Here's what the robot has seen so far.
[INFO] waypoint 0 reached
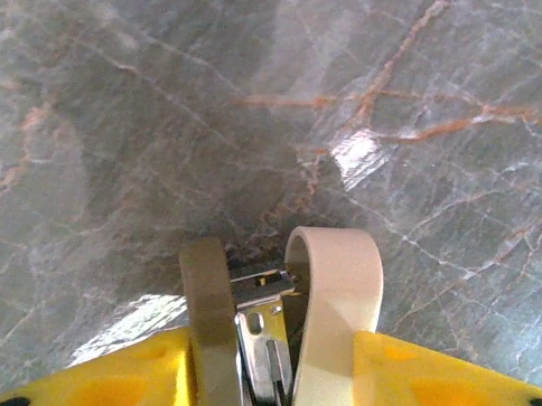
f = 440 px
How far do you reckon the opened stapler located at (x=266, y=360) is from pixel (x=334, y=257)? My estimate is 2.6 cm.
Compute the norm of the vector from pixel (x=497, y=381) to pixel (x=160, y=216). That's roughly 7.1 cm.
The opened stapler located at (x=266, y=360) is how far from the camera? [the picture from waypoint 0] About 9.2 cm.
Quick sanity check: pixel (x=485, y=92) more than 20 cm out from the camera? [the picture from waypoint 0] no
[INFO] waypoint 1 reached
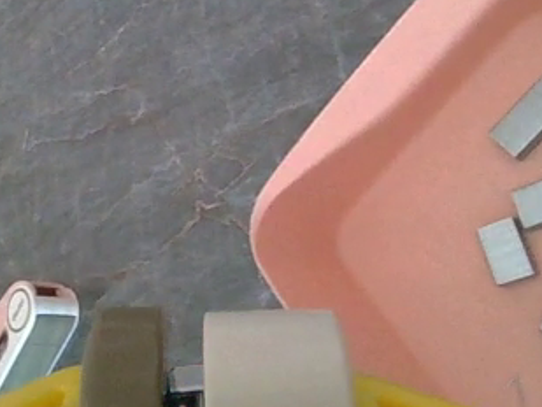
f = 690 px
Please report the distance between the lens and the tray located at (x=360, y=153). Around 23.9 cm.
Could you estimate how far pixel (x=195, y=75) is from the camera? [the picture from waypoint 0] 8.7 cm.
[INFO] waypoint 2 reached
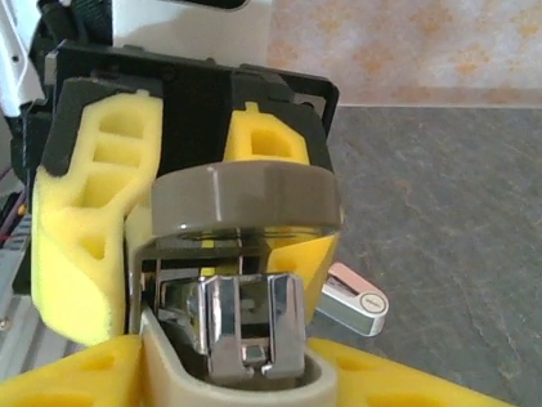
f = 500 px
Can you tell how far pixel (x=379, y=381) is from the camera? 7.6 cm or so.
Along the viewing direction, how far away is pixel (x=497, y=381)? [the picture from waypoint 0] Roughly 6.9 cm.
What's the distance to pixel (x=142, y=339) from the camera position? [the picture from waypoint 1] Estimated at 7.9 cm.
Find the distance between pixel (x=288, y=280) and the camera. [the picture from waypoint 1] 22.8 cm, roughly.
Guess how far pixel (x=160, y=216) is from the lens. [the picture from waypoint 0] I'd estimate 9.7 cm.
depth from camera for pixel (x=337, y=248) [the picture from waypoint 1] Around 25.6 cm.
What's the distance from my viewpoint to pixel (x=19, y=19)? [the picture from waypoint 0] Its depth is about 7.8 cm.
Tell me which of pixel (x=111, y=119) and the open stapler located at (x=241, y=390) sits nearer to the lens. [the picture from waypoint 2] The open stapler located at (x=241, y=390) is nearer the lens.
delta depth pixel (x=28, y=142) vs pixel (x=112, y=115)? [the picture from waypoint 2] Roughly 4.2 cm.
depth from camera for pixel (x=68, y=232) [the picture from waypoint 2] Its depth is about 9.7 cm.
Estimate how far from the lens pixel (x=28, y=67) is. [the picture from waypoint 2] About 36.6 cm.
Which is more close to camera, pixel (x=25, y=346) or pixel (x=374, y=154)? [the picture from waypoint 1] Pixel (x=374, y=154), it seems.
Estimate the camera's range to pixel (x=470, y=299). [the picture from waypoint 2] Around 46.9 cm.
